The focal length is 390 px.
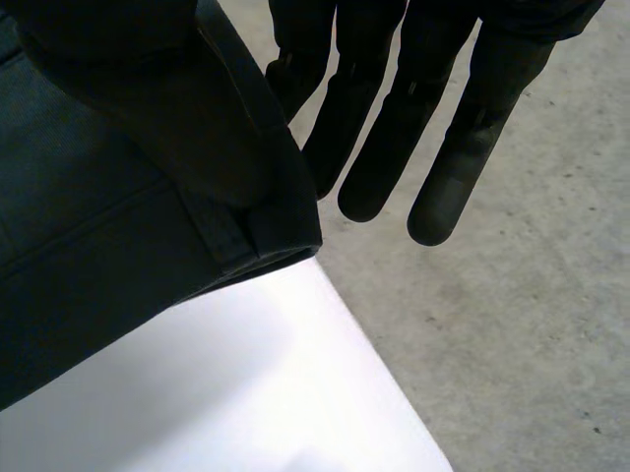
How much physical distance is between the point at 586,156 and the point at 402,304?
1.047 feet

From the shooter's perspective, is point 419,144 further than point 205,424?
Yes

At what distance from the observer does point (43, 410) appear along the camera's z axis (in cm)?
24.0

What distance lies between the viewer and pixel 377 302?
2.060 feet

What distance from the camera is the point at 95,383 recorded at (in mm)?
271

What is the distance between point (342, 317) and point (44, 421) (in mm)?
433

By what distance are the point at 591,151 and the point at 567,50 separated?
0.432 ft

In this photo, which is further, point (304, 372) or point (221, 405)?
point (304, 372)

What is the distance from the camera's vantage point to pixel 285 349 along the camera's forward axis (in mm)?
456

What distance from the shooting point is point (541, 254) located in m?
0.521

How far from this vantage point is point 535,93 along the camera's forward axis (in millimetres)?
505

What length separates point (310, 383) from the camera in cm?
45.5

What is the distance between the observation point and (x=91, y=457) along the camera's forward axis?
24.4 centimetres

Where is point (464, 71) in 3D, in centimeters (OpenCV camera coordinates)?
(21.2, -22.5, 53.7)

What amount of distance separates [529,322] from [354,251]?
0.885ft

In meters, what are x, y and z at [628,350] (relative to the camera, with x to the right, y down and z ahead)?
(0.406, 0.151, 0.492)

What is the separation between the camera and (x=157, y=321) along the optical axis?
34.2 cm

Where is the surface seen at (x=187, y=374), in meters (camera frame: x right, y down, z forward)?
(-0.107, 0.122, 0.334)

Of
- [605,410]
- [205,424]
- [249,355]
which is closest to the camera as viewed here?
[205,424]

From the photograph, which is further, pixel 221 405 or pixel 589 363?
pixel 589 363

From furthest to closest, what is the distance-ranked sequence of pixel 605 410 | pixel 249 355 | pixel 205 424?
pixel 605 410 → pixel 249 355 → pixel 205 424

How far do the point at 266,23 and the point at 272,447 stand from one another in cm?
63.5

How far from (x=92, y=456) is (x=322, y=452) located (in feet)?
0.769
